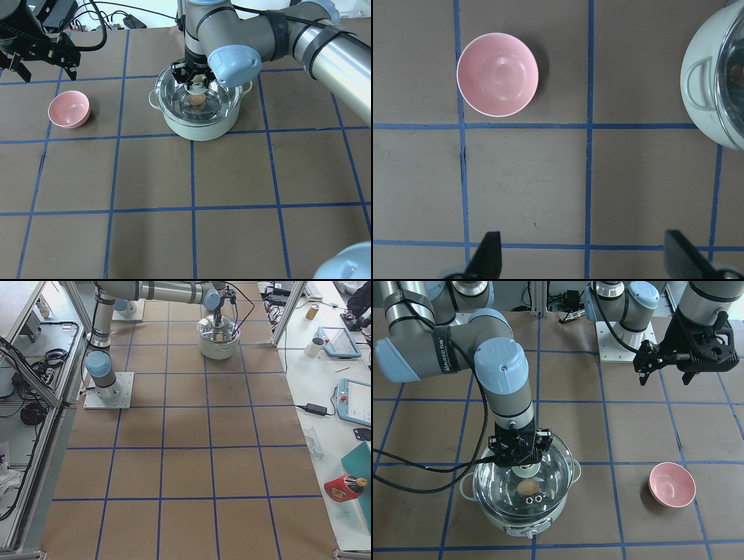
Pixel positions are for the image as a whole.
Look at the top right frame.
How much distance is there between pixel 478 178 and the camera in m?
0.518

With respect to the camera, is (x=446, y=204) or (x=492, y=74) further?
(x=446, y=204)

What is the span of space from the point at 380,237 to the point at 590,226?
0.426m

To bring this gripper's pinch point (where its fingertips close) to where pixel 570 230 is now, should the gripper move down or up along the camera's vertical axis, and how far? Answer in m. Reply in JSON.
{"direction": "down", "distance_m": 0.120}

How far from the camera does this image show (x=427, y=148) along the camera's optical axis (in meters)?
0.514

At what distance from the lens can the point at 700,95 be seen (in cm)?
38.3

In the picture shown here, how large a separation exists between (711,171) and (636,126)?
16.4 centimetres

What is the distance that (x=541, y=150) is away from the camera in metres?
0.505

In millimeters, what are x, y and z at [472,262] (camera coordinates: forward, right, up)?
(114, -37, -52)

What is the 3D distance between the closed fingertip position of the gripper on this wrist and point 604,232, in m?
0.388

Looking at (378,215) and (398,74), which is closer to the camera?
(398,74)

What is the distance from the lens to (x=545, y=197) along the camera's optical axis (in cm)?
51.7

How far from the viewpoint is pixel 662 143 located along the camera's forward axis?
49.4cm

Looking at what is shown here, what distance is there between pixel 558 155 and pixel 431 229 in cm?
29.6

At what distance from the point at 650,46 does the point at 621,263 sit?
0.412 m

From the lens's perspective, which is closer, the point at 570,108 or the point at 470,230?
the point at 570,108

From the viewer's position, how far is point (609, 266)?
1.738 feet

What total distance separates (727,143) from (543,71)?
0.328m

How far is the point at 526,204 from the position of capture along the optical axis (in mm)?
520

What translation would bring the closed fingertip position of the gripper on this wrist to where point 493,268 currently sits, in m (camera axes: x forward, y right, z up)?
(-0.031, -0.045, -0.004)

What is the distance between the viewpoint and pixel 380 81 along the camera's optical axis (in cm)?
50.1

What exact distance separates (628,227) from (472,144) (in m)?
0.340

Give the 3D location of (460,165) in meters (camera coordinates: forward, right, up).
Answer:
(0.516, -0.194, -0.052)

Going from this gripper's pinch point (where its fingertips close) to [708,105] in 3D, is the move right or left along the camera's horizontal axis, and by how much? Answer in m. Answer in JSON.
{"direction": "right", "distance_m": 0.194}

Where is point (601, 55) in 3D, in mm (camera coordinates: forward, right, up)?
(478, 72, 149)
